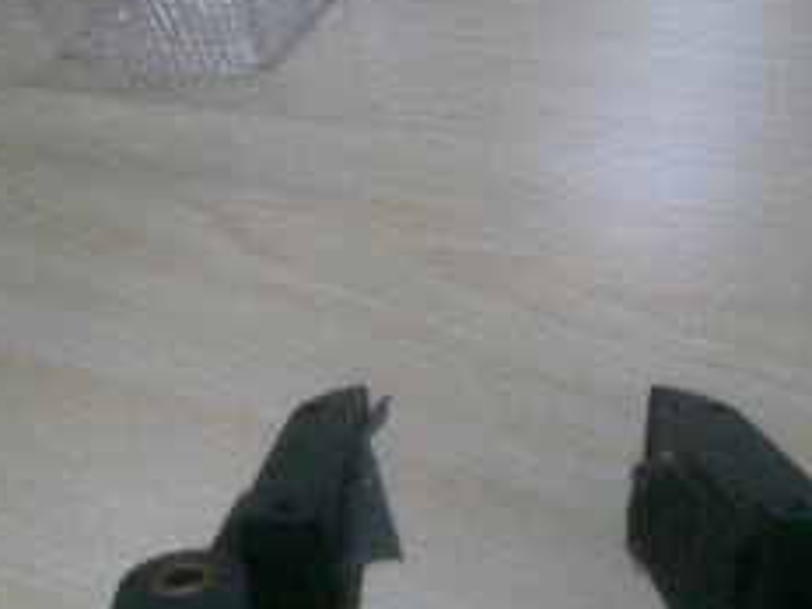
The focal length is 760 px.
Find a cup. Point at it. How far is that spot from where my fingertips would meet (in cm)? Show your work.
Where the fingertips would meet: pixel (499, 439), depth ≈ 11.2 cm
Cup: pixel (180, 15), depth ≈ 28.1 cm
Forward = object depth − fingertip depth = 28.1 − 11.2 = 16.9 cm
Right of the fingertips ≈ -10.5 cm
Down from the fingertips ≈ -14.7 cm
Distance = √(forward² + right² + down²) = √(16.9² + (-10.5)² + (-14.7)²) = 24.7 cm
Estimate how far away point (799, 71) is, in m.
0.24
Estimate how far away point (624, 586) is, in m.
0.15
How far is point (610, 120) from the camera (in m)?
0.24
